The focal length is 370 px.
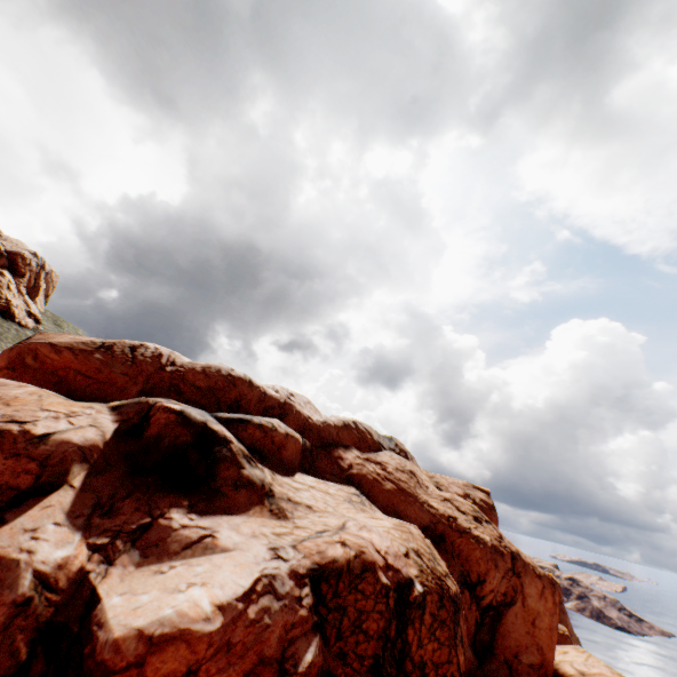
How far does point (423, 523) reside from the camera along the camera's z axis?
28.2m

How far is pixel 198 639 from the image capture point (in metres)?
11.0

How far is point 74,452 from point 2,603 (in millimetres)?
6530

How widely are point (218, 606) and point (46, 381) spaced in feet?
70.0

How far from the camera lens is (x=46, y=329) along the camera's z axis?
77474mm

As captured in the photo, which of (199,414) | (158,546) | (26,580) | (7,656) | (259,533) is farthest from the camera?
(199,414)

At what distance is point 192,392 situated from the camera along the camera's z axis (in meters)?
27.2

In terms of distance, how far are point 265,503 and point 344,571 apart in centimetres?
593

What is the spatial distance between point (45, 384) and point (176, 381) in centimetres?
826

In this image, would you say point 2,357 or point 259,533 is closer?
point 259,533

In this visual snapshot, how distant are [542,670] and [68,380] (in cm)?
4171

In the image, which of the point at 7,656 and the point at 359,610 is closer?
the point at 7,656

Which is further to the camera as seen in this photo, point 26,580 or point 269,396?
point 269,396

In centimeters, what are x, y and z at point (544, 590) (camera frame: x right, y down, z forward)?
(1778, 2179, 3197)

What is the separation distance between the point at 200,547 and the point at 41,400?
1202 centimetres

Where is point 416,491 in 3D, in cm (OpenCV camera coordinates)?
(655, 1284, 3087)

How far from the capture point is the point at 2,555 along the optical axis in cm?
1205

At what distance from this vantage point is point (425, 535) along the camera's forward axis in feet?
89.7

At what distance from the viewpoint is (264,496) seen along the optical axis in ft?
65.7

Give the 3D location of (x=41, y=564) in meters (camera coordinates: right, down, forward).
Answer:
(-9.91, 7.57, 12.37)

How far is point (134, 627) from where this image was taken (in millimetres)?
10926

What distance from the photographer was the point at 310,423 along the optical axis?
30913 millimetres

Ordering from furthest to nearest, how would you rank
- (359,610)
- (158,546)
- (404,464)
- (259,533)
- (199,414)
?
(404,464)
(199,414)
(259,533)
(158,546)
(359,610)
